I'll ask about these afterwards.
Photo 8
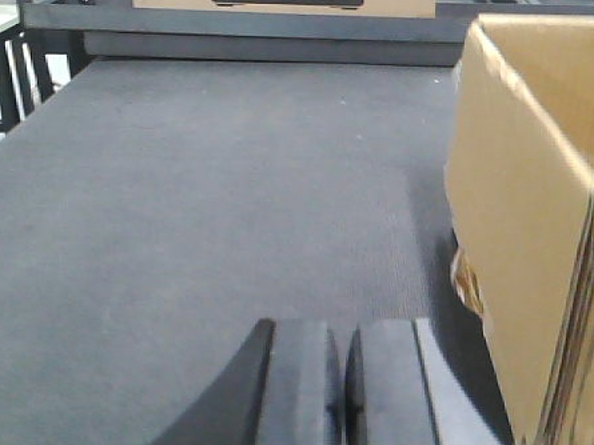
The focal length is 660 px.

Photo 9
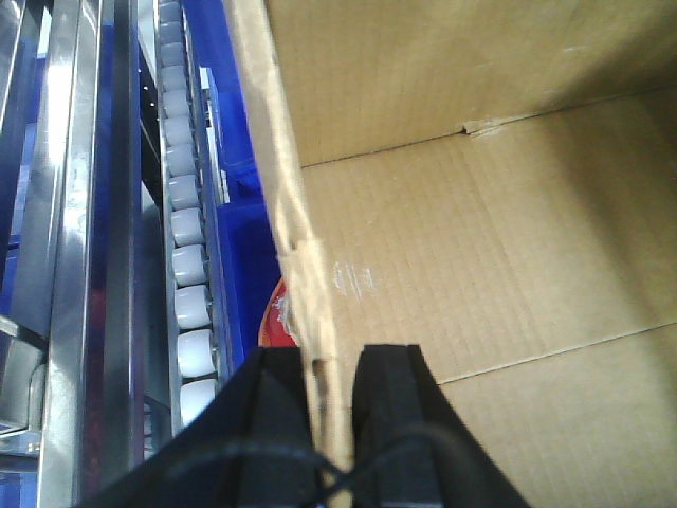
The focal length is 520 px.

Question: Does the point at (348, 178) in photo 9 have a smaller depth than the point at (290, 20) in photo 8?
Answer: Yep.

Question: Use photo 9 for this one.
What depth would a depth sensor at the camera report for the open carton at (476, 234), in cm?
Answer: 32.0 centimetres.

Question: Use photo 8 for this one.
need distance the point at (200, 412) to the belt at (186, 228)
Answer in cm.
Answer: 53.7 centimetres.

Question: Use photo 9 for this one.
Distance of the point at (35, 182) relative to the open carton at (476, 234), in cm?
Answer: 35.2 centimetres.

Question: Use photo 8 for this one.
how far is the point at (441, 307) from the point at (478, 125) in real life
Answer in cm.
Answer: 14.1 centimetres.

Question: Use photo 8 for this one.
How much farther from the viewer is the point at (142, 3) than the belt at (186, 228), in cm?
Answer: 42.0 centimetres.

